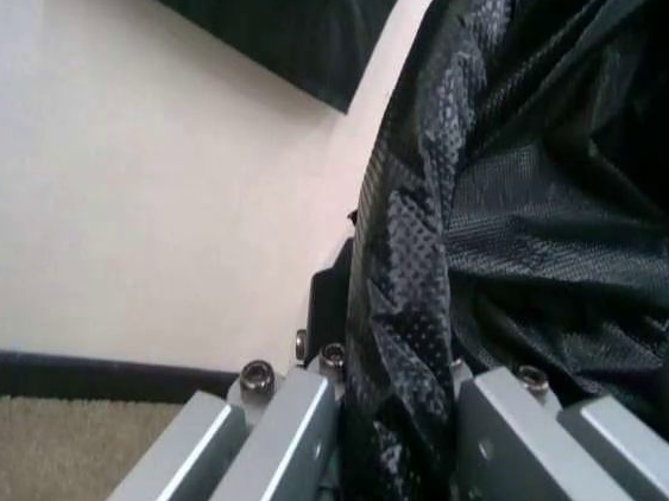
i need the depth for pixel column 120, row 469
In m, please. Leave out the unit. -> 0.482
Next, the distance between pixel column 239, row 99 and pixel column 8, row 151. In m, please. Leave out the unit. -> 0.225
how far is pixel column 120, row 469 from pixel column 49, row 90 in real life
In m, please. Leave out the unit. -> 0.345
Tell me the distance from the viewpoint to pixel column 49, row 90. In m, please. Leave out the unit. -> 0.361
